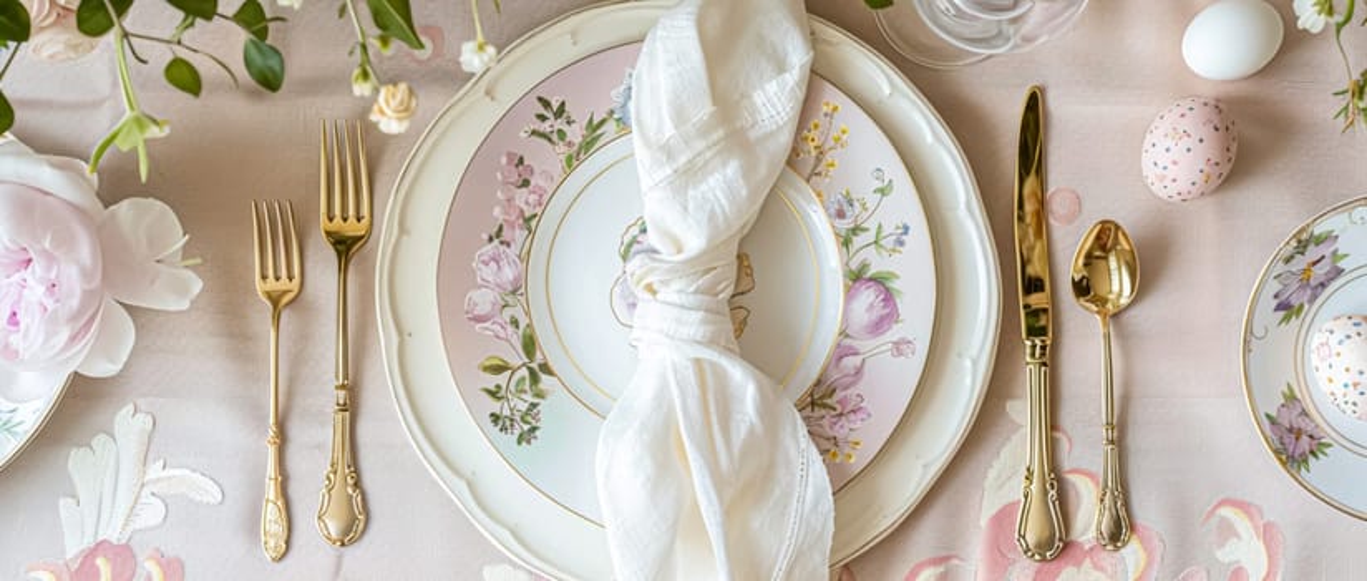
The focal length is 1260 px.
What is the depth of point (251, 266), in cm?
64.8
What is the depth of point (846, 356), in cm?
63.7
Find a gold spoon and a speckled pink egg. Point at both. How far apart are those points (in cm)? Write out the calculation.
Gold spoon: at (1105, 299), depth ≈ 64.6 cm
Speckled pink egg: at (1190, 148), depth ≈ 63.4 cm
Gap across the image ≈ 8.5 cm
Depth gap = 64.6 - 63.4 = 1.2 cm
Distance = sqrt(gap across the image^2 + depth gap^2) = sqrt(8.5^2 + 1.2^2) = 8.6 cm
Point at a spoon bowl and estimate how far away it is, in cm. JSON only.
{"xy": [1105, 269], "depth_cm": 64.5}
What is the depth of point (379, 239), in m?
0.644
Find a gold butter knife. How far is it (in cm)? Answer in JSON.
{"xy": [1036, 336], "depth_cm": 64.1}
